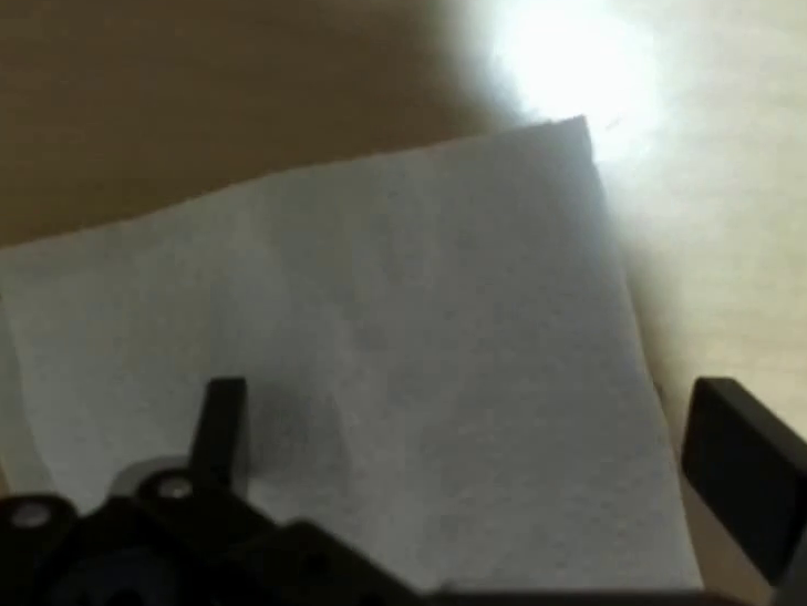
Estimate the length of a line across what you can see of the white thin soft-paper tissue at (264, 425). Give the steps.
Physical span: about 13.1 cm
Edge pixels: (49, 470), (640, 348)
Span in pixels = sqrt((640 - 49)^2 + (470 - 348)^2) = 603 px
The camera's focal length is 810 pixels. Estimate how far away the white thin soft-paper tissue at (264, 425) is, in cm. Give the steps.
Depth = focal length * physical span / span in pixels = 810 * 13.1 / 603 = 17.6 cm
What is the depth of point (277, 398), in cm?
17.5
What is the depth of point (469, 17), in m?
0.17
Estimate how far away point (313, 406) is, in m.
0.17
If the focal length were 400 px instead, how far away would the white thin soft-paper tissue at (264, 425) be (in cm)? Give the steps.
Depth = focal length * physical span / span in pixels = 400 * 13.1 / 603 = 8.7 cm
